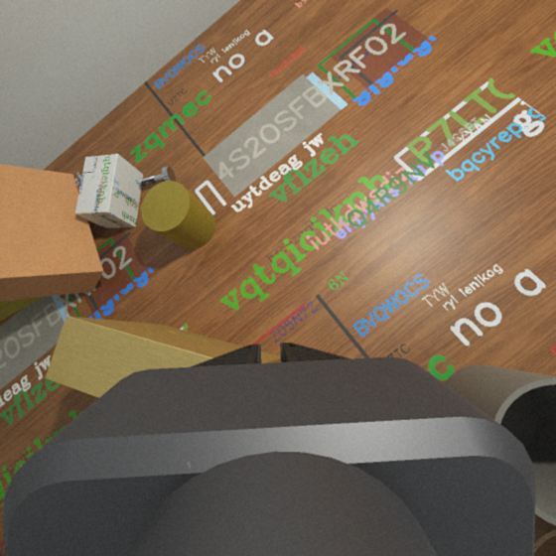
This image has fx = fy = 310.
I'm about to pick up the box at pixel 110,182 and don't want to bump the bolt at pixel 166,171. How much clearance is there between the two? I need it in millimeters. 6
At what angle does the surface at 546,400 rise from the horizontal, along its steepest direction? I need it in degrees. 90
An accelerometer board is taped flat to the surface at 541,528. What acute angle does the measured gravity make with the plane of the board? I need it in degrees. 1
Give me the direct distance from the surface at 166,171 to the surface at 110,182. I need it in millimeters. 58
